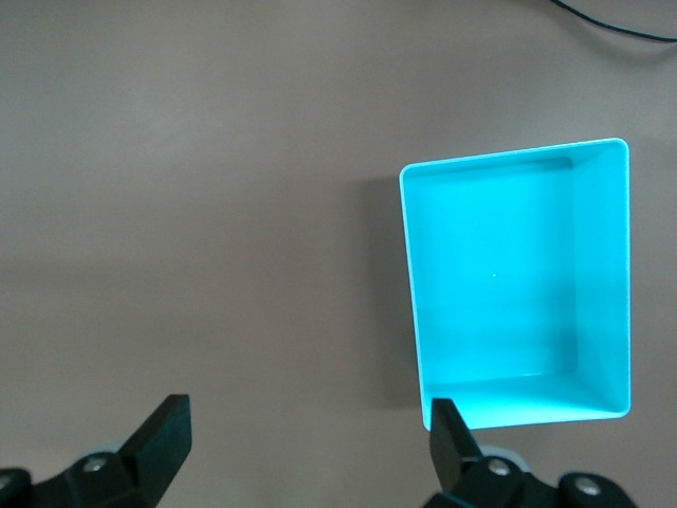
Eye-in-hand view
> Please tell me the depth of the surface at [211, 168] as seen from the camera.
55.5 cm
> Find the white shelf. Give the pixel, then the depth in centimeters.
I don't see any white shelf in this image.
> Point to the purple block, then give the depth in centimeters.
I don't see the purple block anywhere in the frame.
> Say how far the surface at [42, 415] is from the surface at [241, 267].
40.6 cm
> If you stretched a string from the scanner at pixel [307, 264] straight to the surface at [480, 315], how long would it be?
I don't see any scanner in this image.
